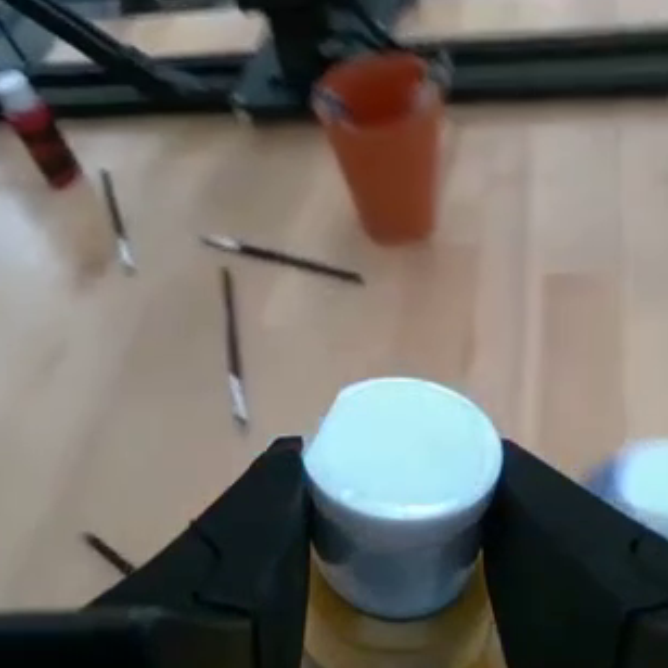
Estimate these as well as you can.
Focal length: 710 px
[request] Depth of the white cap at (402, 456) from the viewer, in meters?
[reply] 0.094 meters
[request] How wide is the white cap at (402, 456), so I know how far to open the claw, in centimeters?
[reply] 2.3 centimeters
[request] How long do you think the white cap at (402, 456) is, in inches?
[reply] 1.3 inches
